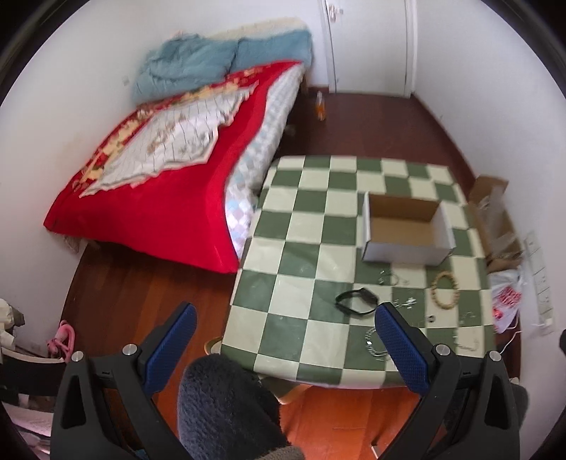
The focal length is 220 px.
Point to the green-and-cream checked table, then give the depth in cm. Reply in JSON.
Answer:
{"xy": [310, 226], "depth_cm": 48.5}

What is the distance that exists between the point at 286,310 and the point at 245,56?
2.15 meters

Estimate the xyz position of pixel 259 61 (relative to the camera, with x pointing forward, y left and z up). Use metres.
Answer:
(1.459, 0.222, 1.604)

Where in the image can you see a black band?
(356, 301)

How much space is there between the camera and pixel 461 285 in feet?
1.11

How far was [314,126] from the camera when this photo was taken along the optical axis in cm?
155.0

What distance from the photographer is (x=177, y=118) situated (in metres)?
1.01

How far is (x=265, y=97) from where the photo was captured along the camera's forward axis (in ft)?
2.96

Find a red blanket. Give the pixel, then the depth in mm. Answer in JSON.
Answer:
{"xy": [158, 184], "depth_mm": 595}

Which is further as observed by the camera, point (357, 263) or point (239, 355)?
point (357, 263)

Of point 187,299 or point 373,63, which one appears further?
point 373,63

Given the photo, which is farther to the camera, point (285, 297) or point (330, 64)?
point (330, 64)

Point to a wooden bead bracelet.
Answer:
(445,292)

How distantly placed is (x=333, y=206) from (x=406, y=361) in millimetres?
459

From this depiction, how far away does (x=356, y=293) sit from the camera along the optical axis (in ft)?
1.26

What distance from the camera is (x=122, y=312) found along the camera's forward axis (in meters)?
0.92

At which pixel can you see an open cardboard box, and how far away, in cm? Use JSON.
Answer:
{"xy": [407, 229], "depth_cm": 43.4}

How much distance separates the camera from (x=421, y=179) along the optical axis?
510mm

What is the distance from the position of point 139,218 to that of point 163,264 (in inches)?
19.81

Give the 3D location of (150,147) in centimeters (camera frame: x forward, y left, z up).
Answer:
(87.6, 67.8, 47.1)

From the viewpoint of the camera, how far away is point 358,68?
1.64 metres

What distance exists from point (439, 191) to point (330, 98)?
1.91m

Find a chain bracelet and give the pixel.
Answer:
[373, 345]
